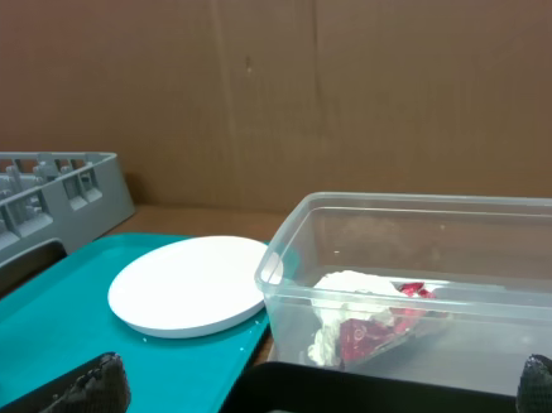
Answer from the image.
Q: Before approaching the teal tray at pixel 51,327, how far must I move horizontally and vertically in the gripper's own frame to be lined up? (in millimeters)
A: 278 to the left, 197 down
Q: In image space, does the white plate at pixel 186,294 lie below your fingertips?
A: no
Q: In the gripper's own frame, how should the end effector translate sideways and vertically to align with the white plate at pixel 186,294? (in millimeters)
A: 149 to the left, 184 down
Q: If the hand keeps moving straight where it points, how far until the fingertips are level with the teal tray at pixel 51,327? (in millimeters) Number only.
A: 261
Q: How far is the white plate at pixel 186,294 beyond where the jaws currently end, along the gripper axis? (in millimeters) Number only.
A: 303
